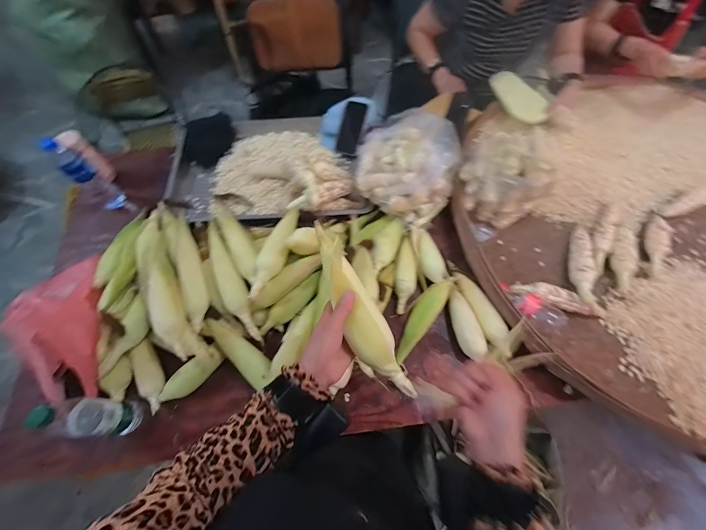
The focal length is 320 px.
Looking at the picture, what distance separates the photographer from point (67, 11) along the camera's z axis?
1.706 metres

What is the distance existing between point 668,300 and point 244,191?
1167 millimetres

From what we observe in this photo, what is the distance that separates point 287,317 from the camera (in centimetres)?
73.2

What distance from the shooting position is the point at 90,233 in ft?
3.116

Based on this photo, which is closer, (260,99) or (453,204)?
(453,204)

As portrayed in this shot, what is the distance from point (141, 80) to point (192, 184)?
1.065 m

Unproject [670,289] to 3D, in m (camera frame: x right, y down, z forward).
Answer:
(0.805, 0.063, 0.804)

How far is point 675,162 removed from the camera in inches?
39.54

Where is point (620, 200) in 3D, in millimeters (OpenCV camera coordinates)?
(768, -185, 910)

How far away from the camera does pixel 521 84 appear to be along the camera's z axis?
1109 mm

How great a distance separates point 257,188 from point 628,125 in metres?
1.238

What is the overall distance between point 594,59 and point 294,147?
109.0cm

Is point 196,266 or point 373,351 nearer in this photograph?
point 373,351

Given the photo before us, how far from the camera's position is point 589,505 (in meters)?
1.188

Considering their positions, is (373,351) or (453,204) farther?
(453,204)

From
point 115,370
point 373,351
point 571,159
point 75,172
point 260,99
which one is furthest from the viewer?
point 260,99

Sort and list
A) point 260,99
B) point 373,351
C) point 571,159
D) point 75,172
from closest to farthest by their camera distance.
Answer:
point 373,351
point 75,172
point 571,159
point 260,99

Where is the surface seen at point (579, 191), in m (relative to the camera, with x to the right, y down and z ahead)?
(0.669, -0.216, 0.934)

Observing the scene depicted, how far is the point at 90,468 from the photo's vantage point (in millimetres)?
681

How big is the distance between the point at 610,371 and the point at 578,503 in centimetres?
85.3

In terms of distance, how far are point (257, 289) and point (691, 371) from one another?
100.0 centimetres

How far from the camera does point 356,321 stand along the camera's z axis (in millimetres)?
415

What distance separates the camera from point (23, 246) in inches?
70.57
